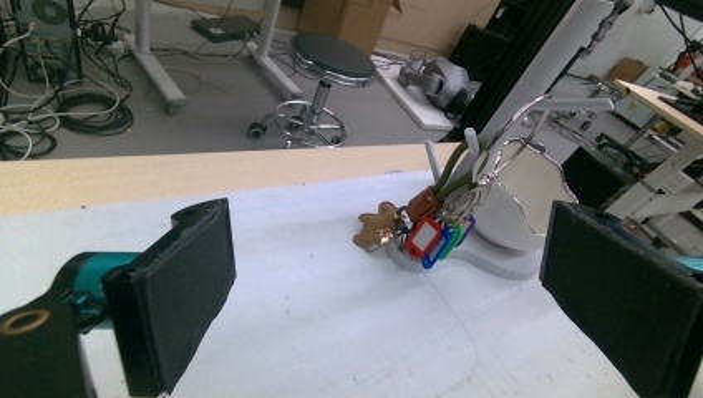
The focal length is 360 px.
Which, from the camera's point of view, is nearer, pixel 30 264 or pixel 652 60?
pixel 30 264

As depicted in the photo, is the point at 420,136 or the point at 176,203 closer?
the point at 176,203

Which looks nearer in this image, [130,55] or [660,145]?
[130,55]

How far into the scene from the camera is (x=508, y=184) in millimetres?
459

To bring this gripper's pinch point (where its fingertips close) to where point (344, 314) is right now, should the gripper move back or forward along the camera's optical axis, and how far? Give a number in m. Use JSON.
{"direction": "forward", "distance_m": 0.187}

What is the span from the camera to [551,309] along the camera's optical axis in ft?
1.325

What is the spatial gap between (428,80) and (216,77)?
50.66 inches

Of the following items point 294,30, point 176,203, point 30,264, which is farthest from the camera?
point 294,30

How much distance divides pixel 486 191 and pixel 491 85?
1.150 m

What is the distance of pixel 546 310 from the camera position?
1.310 feet

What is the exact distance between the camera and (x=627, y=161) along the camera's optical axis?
10.276ft

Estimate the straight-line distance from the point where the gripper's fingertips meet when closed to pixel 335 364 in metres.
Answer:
0.194

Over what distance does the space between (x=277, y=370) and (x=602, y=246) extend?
22.9 centimetres

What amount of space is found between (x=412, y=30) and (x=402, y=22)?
14.2 centimetres

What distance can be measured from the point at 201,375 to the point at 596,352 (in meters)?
0.392

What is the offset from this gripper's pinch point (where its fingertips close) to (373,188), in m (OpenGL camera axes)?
(0.017, 0.021, -0.329)

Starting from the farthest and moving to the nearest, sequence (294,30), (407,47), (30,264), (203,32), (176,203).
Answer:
(407,47)
(294,30)
(203,32)
(176,203)
(30,264)

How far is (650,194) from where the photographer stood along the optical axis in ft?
5.443

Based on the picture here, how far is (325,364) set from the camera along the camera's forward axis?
0.869 ft

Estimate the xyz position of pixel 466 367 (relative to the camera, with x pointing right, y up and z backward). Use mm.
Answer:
(99, -145, -308)

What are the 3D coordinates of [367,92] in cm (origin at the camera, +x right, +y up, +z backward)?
(9.6, 66.8, -225.0)

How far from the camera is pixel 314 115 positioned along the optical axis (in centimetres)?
144.9

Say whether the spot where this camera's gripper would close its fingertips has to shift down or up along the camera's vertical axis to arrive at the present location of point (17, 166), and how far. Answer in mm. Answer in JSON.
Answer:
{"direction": "up", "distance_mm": 35}

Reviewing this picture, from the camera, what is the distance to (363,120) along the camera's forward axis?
6.463 ft

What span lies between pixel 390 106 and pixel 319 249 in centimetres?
198.9

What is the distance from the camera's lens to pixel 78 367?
4.9 cm

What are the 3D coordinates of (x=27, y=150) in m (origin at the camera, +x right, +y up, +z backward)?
(-0.936, 0.141, -1.030)
